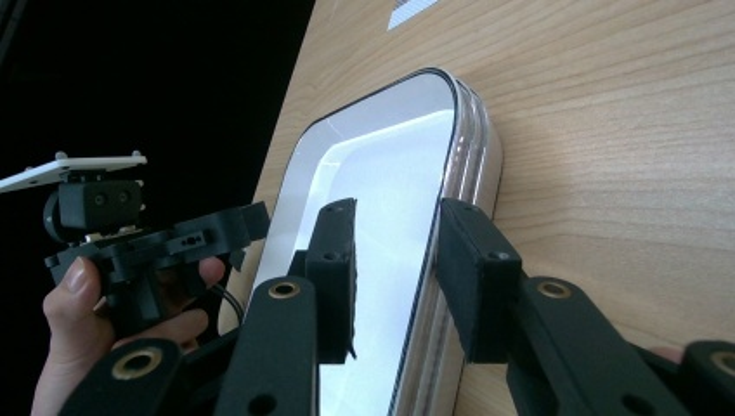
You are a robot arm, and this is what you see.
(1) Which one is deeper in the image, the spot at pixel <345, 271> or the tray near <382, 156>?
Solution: tray near <382, 156>
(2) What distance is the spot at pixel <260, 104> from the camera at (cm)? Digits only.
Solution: 104.5
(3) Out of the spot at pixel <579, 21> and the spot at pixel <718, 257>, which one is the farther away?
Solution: spot at pixel <579, 21>
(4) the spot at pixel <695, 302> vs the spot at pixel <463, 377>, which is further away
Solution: spot at pixel <463, 377>
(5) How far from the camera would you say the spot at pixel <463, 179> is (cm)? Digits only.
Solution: 11.7
